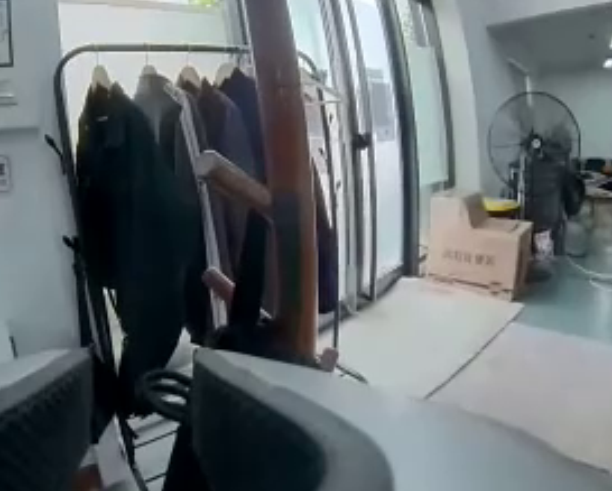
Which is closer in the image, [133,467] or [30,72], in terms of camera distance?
[30,72]

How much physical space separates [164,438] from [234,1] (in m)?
1.963

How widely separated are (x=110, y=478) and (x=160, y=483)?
247mm

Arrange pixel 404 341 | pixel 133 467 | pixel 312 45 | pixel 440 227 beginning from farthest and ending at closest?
1. pixel 440 227
2. pixel 404 341
3. pixel 312 45
4. pixel 133 467

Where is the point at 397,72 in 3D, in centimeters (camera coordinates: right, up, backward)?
(81.5, 131.6, -268.7)

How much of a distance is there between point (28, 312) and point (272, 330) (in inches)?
33.69

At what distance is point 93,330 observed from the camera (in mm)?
833

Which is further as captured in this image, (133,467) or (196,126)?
(133,467)

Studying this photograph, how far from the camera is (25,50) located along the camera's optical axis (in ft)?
1.868

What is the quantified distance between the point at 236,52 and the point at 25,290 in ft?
3.374

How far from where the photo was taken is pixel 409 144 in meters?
2.838

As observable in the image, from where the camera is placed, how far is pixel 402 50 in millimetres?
2657

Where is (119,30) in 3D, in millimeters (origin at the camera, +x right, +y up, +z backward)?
(-675, 875, -1040)

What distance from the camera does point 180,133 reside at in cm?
74.5

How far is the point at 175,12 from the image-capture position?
122.6 cm

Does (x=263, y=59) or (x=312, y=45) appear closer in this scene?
(x=263, y=59)

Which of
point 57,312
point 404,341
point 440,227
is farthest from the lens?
point 440,227

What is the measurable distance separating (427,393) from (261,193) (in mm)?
1861

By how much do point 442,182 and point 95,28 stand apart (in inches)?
132.82

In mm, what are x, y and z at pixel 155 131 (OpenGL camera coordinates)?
(-342, 273, -721)

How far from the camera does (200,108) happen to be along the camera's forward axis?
81.8 cm

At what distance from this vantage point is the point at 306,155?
0.246 metres

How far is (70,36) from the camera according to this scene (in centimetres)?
89.2
